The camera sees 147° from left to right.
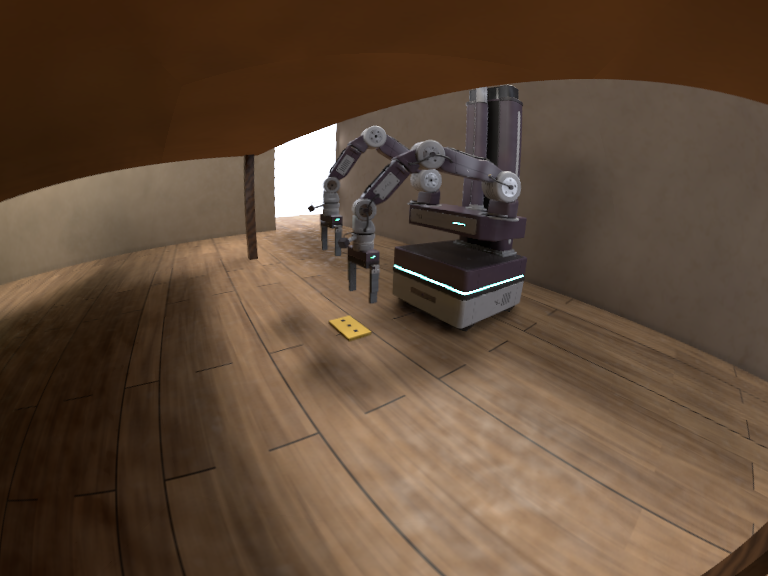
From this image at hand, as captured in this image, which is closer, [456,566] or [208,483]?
[456,566]

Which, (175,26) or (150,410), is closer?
(175,26)

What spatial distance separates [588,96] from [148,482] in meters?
2.15

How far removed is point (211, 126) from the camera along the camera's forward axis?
715 mm

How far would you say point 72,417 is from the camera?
43.0 cm

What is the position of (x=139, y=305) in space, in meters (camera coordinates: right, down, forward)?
(-1.180, 0.084, 1.106)

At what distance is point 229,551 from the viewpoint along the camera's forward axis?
0.976ft

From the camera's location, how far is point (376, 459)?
529 millimetres

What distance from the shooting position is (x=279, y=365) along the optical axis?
81.5cm

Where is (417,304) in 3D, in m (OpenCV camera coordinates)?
(0.130, 0.064, 1.158)

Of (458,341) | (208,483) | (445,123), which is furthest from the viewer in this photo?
(445,123)

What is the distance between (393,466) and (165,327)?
99.6 centimetres

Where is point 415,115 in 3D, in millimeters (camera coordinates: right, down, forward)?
(249, -1361, 2085)

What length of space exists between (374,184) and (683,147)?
4.621 feet

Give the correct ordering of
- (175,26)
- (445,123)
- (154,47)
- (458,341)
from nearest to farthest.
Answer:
(175,26), (154,47), (458,341), (445,123)

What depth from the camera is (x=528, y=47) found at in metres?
0.25

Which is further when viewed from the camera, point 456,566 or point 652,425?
point 652,425

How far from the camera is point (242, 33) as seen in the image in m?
0.23

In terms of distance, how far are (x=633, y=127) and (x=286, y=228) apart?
312.9 centimetres

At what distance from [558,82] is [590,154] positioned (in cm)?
45.0

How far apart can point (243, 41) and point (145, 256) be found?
252.4cm

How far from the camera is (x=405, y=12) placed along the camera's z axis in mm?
219

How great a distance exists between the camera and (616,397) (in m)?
0.65
